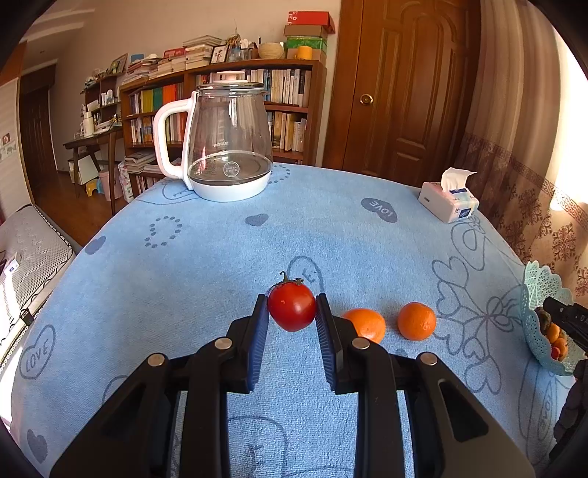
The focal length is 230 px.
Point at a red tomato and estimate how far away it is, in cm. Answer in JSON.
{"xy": [290, 301], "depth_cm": 11.0}
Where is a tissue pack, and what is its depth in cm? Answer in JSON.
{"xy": [454, 204], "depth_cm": 34.0}
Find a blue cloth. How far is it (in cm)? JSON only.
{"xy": [180, 264], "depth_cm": 22.6}
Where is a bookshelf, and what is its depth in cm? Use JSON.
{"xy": [186, 77], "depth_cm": 100.0}
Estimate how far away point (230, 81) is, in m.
0.263
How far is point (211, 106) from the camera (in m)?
0.272
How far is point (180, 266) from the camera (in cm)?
22.5
